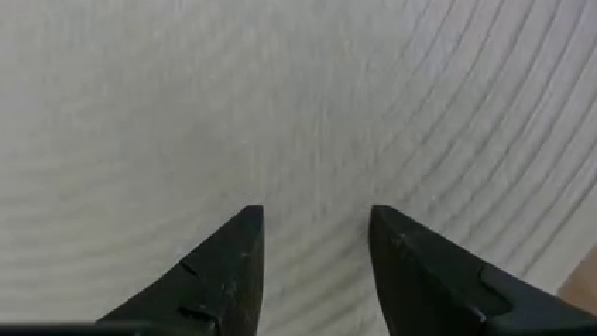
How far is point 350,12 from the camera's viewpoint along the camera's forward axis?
110mm

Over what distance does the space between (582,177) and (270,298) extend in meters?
0.082

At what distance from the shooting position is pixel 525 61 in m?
0.111

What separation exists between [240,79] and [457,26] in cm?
5.4

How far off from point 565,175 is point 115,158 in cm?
11.1

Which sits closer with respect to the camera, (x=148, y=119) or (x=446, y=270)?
(x=446, y=270)

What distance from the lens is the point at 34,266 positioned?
115 mm

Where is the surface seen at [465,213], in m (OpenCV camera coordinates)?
(0.041, 0.011, 0.113)

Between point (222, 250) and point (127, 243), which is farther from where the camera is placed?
point (127, 243)

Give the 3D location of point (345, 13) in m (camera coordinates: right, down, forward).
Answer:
(0.011, -0.038, 0.110)

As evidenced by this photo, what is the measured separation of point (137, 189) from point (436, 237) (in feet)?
0.236

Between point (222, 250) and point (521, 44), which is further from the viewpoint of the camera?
point (521, 44)

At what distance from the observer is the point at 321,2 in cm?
11.0

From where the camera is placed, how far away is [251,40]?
11.1 cm

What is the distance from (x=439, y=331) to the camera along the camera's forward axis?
0.072 m

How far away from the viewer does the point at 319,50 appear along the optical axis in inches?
4.37

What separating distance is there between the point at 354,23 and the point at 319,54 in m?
0.011

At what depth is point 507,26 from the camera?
0.110 meters

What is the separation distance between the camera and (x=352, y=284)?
11.4cm

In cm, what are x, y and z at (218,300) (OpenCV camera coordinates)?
(-1.1, 1.8, 6.4)
